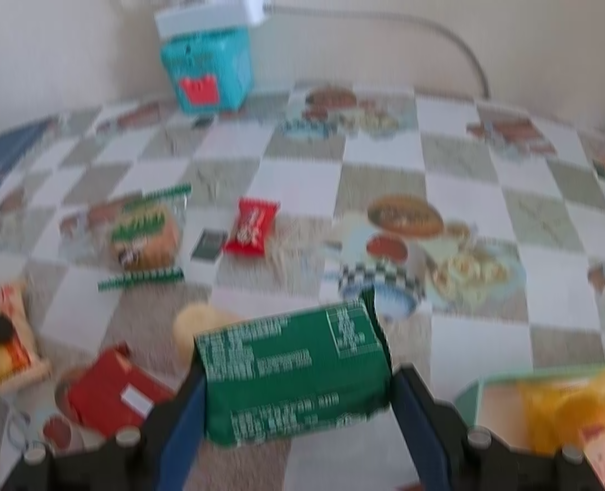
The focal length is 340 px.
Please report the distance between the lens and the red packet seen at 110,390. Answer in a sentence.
The camera sees the red packet seen at 110,390 at a depth of 14 cm.
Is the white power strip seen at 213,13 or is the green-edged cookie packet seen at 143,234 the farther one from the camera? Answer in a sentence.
Between the green-edged cookie packet seen at 143,234 and the white power strip seen at 213,13, the one that lies farther from the camera is the white power strip.
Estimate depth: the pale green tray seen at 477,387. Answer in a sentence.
Looking through the camera, the pale green tray seen at 477,387 is about 13 cm away.
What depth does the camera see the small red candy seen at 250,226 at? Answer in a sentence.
Along the camera's viewing axis, the small red candy seen at 250,226 is 21 cm out.
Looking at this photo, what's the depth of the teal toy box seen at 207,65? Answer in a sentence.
The distance between the camera and the teal toy box seen at 207,65 comes out to 29 cm.
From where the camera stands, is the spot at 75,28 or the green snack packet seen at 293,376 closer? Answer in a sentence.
Between the spot at 75,28 and the green snack packet seen at 293,376, the lens is nearest to the green snack packet seen at 293,376.
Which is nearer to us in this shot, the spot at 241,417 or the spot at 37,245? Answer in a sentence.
Comparing the spot at 241,417 with the spot at 37,245, the nearer to the camera is the spot at 241,417.
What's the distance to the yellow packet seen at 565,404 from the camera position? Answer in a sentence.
From the look of it, the yellow packet seen at 565,404 is 11 cm from the camera.
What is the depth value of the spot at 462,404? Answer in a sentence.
Relative to the camera, the spot at 462,404 sits at a depth of 14 cm.
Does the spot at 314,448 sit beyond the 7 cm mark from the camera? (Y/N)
Y
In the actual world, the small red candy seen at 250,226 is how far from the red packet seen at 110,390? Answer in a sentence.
The Euclidean distance from the small red candy seen at 250,226 to the red packet seen at 110,390 measures 13 cm.
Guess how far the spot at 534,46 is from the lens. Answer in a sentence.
Along the camera's viewing axis, the spot at 534,46 is 27 cm out.
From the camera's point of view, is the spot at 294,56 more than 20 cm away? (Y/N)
Y
